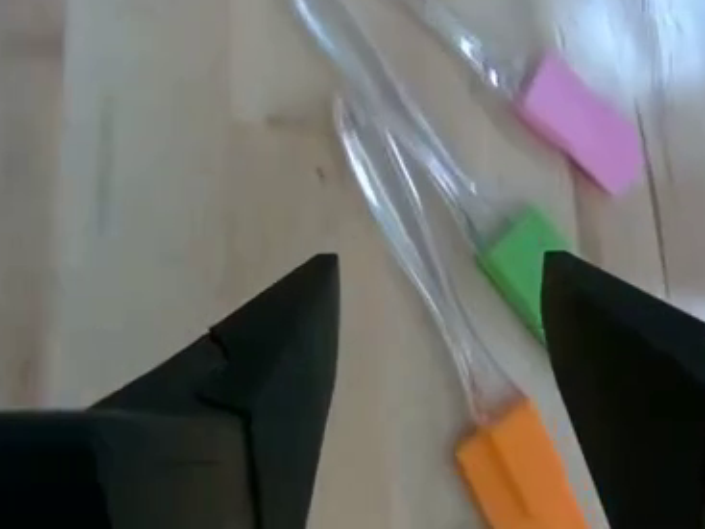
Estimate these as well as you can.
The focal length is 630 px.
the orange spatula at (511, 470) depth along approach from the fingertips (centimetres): 6.0
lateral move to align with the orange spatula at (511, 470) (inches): right by 1.0
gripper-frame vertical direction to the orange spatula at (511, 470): down
